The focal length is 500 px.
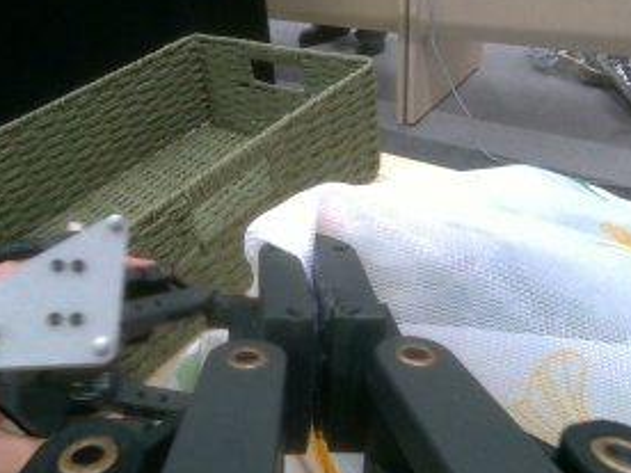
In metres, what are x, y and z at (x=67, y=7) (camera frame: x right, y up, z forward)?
(-0.434, 0.401, 0.825)

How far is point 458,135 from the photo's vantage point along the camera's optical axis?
69.45 inches

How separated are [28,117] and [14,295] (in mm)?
386

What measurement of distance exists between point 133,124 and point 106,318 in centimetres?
44.8

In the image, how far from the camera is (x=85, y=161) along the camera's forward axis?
0.534 m

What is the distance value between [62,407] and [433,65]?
1.793m

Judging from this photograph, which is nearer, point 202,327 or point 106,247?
point 106,247

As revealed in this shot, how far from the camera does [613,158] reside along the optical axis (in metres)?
1.591

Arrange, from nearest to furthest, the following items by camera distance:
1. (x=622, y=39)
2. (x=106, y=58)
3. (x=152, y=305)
1. (x=152, y=305)
2. (x=106, y=58)
3. (x=622, y=39)

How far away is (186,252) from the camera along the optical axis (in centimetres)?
34.7

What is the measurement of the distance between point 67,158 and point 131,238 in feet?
0.902

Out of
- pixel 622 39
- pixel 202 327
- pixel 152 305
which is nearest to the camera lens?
pixel 152 305

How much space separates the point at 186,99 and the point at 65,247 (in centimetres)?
47.7

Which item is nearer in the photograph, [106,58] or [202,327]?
[202,327]

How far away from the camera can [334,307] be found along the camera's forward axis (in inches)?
3.26

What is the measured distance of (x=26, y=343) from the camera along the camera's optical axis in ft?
0.515

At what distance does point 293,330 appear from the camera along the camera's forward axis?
8.1 centimetres

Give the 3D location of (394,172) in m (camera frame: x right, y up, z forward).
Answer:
(0.079, 0.066, 0.526)

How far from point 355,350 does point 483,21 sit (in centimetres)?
161.8

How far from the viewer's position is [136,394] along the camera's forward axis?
0.736ft

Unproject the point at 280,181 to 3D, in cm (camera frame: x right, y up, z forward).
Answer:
(-3.0, 4.5, 40.5)

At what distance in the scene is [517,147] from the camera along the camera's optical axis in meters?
1.679
